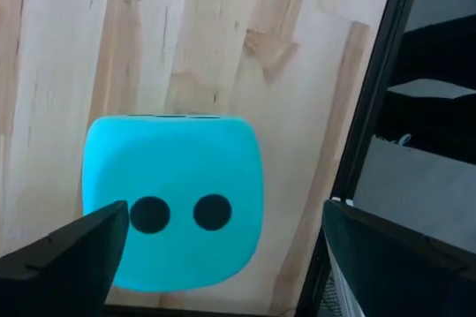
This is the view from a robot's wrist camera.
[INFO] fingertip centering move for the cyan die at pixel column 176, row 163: left 0.8 inches; up 0.5 inches
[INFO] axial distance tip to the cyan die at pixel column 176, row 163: 0.5 inches
